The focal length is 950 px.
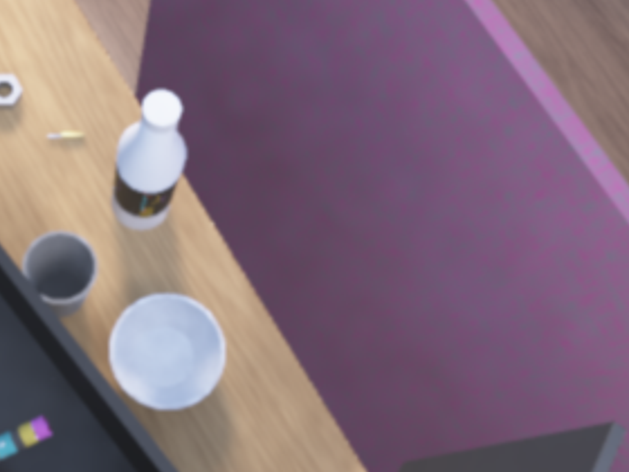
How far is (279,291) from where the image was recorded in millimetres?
1608

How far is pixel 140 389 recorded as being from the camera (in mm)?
888

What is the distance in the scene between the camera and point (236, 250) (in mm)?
1702

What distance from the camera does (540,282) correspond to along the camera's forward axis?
0.940m
